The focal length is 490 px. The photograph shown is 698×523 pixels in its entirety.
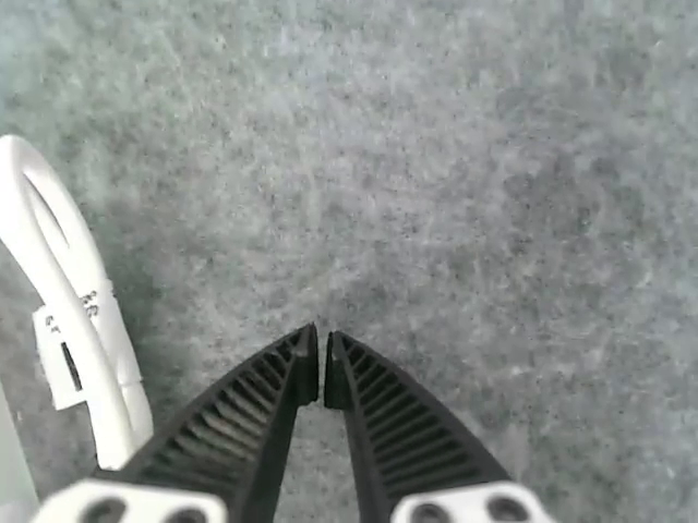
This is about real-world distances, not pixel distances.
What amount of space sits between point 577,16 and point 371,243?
0.309ft

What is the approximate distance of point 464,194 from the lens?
147 mm

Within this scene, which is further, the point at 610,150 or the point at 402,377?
the point at 610,150

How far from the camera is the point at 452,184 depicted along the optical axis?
148 millimetres

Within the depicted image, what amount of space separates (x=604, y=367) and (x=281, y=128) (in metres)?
0.118

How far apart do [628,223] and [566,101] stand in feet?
0.134

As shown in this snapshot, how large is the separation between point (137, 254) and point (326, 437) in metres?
0.078

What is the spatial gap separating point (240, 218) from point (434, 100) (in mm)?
69

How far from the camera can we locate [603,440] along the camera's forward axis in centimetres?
14.0

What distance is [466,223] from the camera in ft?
0.480

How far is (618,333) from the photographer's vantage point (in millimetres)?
142

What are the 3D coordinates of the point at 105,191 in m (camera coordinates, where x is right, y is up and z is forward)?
(-0.077, 0.022, 0.150)

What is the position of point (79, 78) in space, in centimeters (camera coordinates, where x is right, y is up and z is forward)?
(-8.7, 5.7, 15.4)

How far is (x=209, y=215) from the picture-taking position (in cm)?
14.8

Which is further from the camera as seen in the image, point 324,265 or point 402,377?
point 324,265

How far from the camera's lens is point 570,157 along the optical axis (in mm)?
147

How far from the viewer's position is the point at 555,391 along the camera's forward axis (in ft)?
0.463

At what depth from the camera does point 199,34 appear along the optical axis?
0.507ft

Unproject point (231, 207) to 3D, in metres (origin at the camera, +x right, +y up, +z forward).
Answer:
(-0.038, 0.016, 0.148)

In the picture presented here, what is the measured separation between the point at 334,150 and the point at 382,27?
0.042 meters
